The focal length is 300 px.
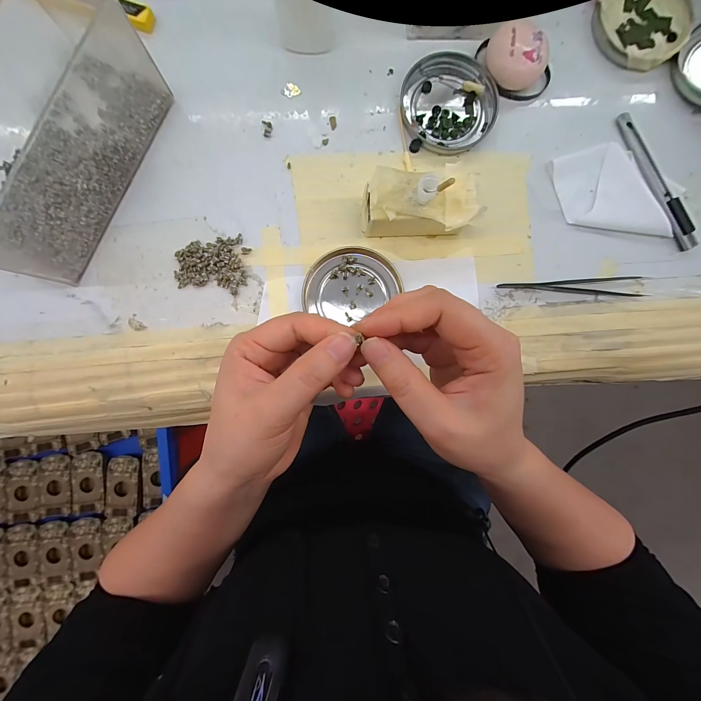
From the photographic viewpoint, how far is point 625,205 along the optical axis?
251mm

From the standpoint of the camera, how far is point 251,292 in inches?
9.62

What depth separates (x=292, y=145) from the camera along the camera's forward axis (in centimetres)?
24.7

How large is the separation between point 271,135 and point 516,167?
0.682 feet

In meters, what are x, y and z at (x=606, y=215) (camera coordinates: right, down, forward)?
(0.214, -0.113, 0.251)

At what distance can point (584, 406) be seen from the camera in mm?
1209

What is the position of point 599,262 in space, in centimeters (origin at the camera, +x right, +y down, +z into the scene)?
(21.2, -7.5, 25.5)

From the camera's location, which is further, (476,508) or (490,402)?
(476,508)

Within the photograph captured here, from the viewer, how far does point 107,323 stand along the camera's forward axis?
240mm

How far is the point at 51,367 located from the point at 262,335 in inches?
7.38

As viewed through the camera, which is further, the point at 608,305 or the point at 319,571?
the point at 608,305

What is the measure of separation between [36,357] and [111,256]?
3.77 inches

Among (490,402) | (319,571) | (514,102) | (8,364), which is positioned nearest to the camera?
(490,402)

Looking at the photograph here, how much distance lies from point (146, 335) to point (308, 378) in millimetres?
174

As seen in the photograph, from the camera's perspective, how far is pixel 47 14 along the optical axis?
212mm

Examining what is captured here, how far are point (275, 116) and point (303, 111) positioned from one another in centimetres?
2.4

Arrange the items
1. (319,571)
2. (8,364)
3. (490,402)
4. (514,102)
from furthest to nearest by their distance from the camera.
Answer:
(514,102), (8,364), (319,571), (490,402)

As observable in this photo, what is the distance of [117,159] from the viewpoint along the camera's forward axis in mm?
225

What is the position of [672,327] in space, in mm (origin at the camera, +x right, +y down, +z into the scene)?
(263, -19, 245)

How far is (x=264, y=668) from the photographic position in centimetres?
13.9

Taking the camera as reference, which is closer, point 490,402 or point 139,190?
point 490,402

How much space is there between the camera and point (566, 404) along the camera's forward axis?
126.2 centimetres

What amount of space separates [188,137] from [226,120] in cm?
3.5
